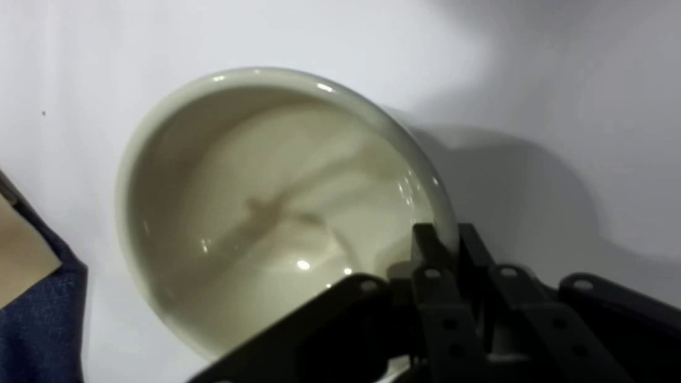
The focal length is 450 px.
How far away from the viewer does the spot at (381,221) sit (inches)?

Somewhere near 7.7 inches.

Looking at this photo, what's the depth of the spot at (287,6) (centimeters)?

Around 24.9 centimeters.

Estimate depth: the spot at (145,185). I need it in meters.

Roughly 0.169 meters from the viewpoint.

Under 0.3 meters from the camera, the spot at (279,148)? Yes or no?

yes

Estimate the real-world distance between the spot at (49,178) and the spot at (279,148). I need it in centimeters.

It comes to 22.8 centimeters.

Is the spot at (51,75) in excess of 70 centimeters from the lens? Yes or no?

no

